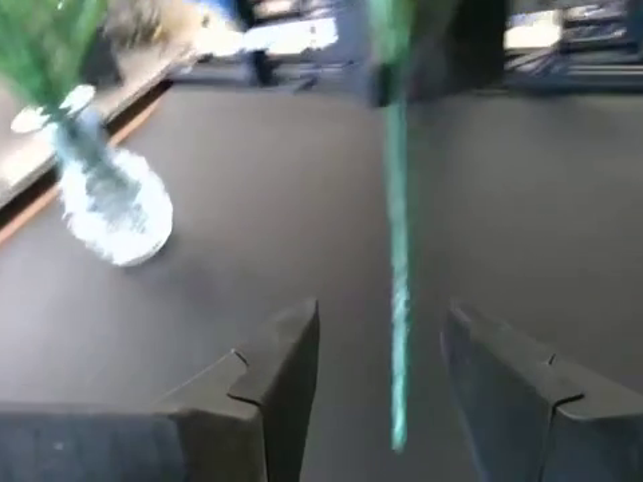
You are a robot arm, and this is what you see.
In camera coordinates, the point at (496, 257) has a depth of 31.4 cm.
The point at (369, 331) is at a depth of 29.0 cm.
The point at (509, 234) sits 32.8 cm from the camera.
Of the two, the point at (423, 358) and the point at (78, 220), the farther is the point at (78, 220).
In this image, the depth of the point at (97, 323) is roughly 34.1 cm.
The straight-line distance between the point at (509, 234) and the point at (97, 323) is 32.5 cm.
The point at (134, 58) sits 361.1 cm from the camera.
The distance separating the point at (423, 358) and the point at (496, 257) is roughly 10.0 cm.
